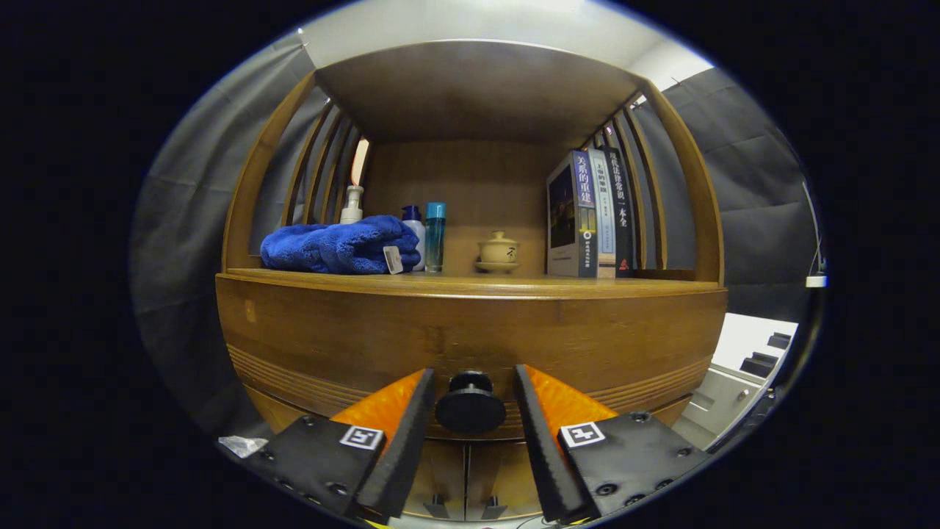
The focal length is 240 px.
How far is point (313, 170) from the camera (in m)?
0.30
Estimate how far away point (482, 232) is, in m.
0.52
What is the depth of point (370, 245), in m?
0.23
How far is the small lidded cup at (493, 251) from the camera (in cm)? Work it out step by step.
True span ≈ 7.0 cm
Edge pixels: (479, 251), (517, 253)
Span in the image = √((517 − 479)² + (253 − 251)²) = 38 px
Depth = focal length × true span / span in the image = 240 × 7.0 / 38 = 44.2 cm
